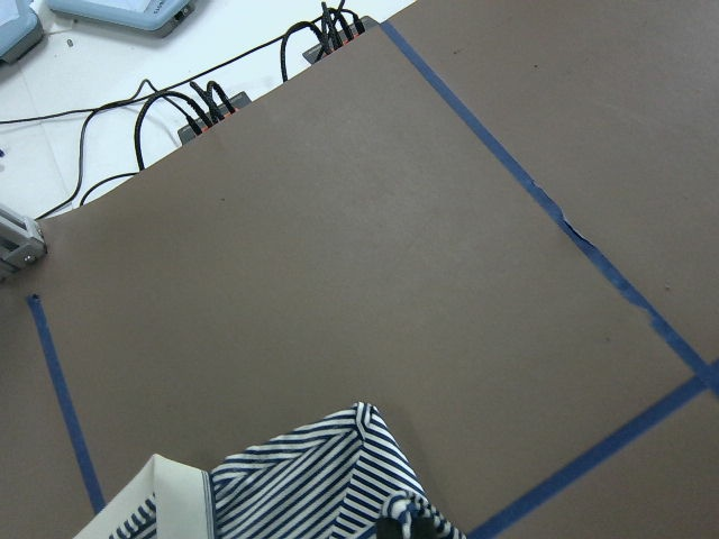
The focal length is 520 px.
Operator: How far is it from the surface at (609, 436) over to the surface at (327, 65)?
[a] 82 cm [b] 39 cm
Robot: [b]
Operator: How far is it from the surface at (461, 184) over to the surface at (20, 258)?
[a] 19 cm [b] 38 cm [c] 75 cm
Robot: [b]
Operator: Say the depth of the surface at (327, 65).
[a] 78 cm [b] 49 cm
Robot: [b]
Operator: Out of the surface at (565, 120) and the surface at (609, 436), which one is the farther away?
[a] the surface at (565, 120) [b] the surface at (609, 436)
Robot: [a]
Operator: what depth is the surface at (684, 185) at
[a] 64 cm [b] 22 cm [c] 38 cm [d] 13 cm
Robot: [c]
